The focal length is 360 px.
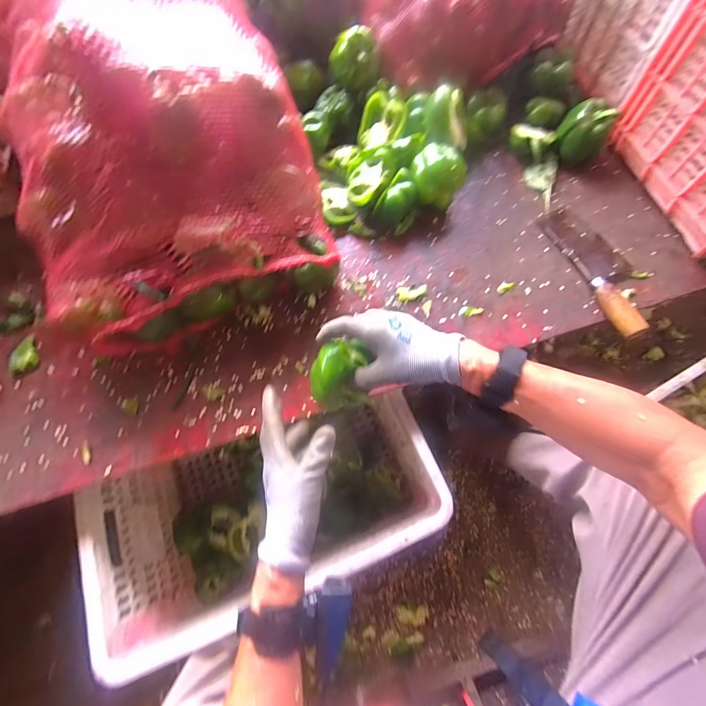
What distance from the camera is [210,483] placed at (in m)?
0.807

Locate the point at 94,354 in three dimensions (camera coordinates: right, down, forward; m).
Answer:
(-0.398, 0.002, 0.548)

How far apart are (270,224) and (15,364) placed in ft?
1.496

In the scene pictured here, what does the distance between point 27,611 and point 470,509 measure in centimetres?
114.0

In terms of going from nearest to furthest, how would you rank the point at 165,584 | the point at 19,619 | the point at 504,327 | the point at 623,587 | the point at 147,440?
the point at 623,587, the point at 147,440, the point at 504,327, the point at 165,584, the point at 19,619

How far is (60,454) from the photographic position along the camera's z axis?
495 millimetres

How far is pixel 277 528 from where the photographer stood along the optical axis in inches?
12.96

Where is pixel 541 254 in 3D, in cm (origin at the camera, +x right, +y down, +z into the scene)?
(32.2, -16.8, 60.6)

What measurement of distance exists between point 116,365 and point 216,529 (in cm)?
39.4

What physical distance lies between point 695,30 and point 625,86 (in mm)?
128

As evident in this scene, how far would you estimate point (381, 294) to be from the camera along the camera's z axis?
1.903 ft

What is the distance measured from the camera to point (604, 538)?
43.6 cm

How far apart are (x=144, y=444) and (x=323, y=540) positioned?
1.334 feet

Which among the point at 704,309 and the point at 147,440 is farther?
the point at 704,309

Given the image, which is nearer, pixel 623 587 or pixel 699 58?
pixel 623 587

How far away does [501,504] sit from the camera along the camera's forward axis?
2.599 feet

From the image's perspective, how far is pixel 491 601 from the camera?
73.3cm

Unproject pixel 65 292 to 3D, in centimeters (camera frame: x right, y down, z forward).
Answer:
(-34.6, -7.2, 42.8)

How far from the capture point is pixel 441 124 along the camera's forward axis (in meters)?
0.595

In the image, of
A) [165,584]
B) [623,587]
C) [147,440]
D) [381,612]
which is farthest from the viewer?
[381,612]

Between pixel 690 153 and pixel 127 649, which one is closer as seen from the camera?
pixel 127 649

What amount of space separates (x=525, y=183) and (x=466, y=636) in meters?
0.893

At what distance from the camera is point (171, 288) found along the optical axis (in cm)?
43.8
